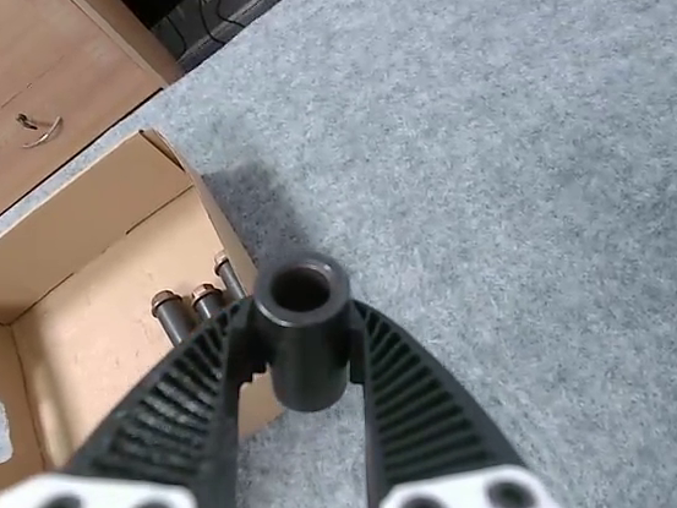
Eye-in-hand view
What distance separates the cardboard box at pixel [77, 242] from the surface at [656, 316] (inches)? Approx. 14 inches
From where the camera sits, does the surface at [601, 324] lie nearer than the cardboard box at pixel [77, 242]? Yes
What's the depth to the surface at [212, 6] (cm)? Approx. 133 centimeters
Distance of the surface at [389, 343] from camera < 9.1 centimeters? No
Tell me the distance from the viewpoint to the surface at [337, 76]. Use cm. Approx. 38 centimeters
